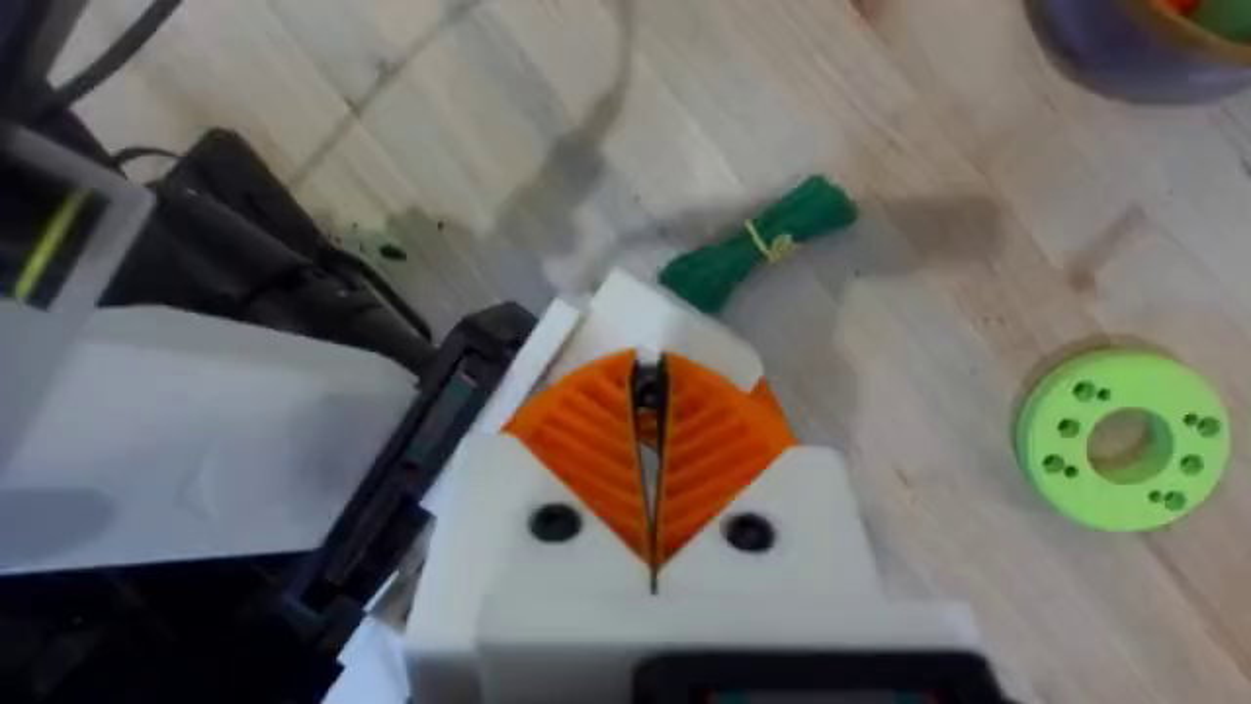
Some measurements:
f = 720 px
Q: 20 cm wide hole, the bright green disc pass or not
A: Yes
